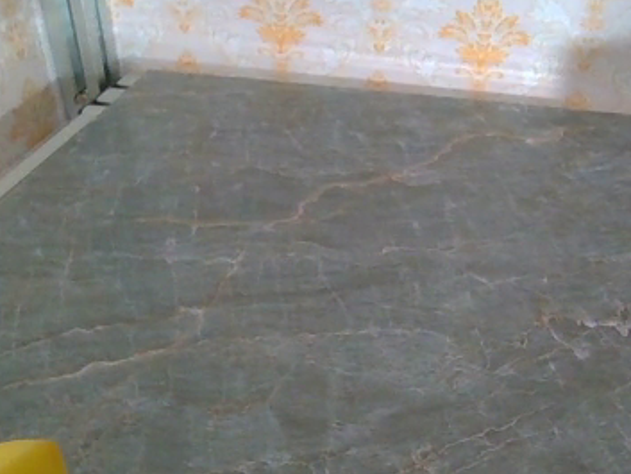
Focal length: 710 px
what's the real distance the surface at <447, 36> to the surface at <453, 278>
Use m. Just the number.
0.227

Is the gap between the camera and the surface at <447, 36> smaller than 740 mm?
yep

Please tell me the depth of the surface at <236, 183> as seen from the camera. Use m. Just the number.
0.379

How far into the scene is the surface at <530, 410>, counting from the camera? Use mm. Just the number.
247

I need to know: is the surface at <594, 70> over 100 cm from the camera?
nope

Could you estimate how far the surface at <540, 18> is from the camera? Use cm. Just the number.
44.9

